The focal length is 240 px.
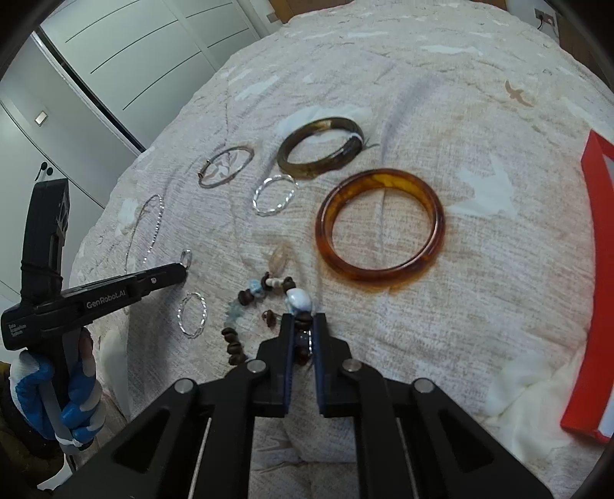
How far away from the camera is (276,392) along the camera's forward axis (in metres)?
0.068

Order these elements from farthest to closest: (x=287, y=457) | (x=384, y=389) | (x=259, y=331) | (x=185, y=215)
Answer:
(x=185, y=215) → (x=259, y=331) → (x=287, y=457) → (x=384, y=389)

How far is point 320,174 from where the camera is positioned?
164mm

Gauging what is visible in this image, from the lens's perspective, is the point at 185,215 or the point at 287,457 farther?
the point at 185,215

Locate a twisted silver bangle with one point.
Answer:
[192, 316]

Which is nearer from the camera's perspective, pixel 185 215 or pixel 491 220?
pixel 491 220

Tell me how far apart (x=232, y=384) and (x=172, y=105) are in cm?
133.8

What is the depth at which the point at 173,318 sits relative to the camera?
0.182 meters

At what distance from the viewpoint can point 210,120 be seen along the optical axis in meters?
0.357

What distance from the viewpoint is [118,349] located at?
191mm

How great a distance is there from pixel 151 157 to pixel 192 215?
0.351 m

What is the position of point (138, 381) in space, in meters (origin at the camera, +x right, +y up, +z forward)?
(-0.159, -0.117, 0.162)

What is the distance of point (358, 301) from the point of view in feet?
0.378

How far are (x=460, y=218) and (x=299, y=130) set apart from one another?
161mm

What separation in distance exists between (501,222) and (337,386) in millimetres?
119

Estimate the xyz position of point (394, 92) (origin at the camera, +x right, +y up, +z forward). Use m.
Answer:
(0.092, 0.170, 0.183)

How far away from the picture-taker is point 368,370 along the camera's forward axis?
0.246 feet

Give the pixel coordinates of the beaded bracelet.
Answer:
(265,303)

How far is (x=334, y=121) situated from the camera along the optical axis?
0.186 metres
